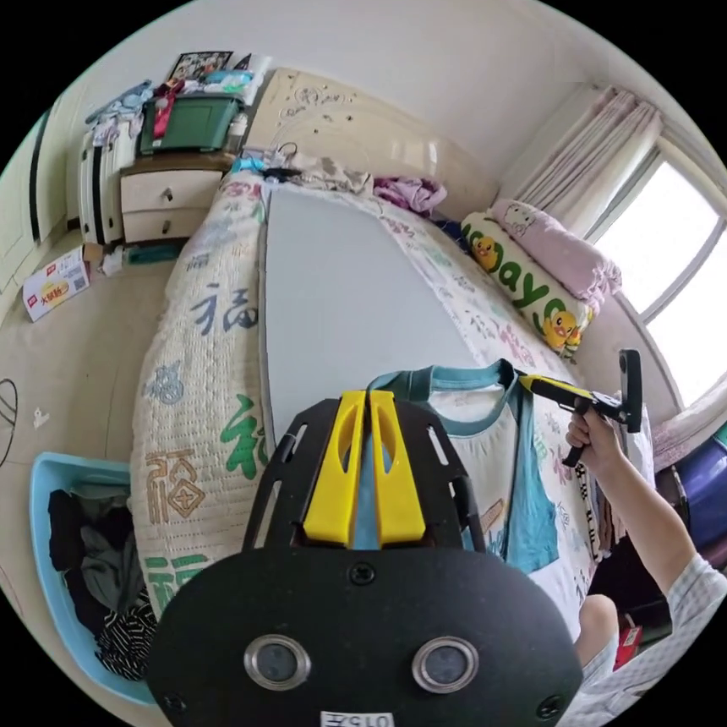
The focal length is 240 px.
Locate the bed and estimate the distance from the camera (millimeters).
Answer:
[204,311], 310 millimeters

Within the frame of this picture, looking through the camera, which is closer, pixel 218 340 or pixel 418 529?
pixel 418 529

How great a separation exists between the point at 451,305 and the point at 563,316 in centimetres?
69.1

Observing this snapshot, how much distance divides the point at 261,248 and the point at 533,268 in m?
1.19

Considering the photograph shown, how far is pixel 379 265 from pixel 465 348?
0.30m

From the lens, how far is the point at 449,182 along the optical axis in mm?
1433

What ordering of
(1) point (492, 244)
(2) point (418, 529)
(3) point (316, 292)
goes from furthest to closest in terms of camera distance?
(1) point (492, 244) > (3) point (316, 292) > (2) point (418, 529)

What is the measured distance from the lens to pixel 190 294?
0.32 meters

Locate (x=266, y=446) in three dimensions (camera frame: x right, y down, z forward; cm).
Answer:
(-10.5, 8.7, 23.2)

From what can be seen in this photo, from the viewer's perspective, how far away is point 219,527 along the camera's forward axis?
166 millimetres

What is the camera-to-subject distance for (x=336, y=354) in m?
0.34

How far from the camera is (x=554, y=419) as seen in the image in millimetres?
553

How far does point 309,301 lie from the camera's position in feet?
1.25

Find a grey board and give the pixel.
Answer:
(340,295)

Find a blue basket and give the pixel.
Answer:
[44,515]

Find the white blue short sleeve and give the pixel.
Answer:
(500,473)

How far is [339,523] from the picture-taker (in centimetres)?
5.9

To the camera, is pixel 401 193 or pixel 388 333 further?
pixel 401 193

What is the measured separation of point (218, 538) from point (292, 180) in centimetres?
118.3

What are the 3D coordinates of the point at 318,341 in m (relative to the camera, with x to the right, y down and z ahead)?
(-0.064, -0.031, 0.335)

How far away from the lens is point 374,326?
16.27 inches
